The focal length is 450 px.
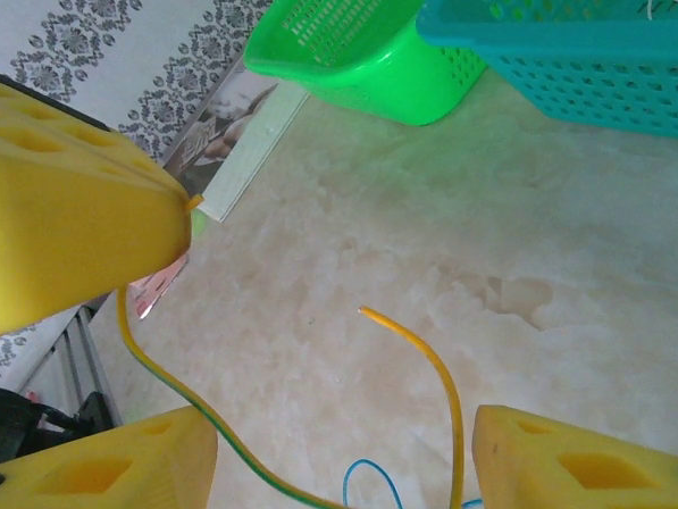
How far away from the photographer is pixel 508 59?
0.23 meters

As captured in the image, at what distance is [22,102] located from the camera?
0.10 metres

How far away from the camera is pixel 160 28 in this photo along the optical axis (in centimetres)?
61.9

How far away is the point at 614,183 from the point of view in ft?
0.80

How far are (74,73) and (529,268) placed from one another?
607 mm

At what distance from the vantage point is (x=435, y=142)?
0.35m

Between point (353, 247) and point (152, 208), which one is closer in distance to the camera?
point (152, 208)

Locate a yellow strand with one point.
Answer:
[451, 397]

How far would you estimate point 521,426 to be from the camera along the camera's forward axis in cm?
7.8

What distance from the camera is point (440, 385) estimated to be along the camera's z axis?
251 mm

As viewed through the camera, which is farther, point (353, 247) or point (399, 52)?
point (353, 247)

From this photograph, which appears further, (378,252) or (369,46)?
(369,46)

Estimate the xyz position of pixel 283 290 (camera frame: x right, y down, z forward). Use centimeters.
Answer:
(-4.8, 3.1, 38.3)

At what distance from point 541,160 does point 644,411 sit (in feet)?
0.52

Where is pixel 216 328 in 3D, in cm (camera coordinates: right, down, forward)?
(-11.4, 6.9, 41.7)

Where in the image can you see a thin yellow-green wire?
(275, 480)

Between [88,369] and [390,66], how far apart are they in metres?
0.50

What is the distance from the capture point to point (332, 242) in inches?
14.70

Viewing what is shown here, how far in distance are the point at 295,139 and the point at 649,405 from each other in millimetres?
412
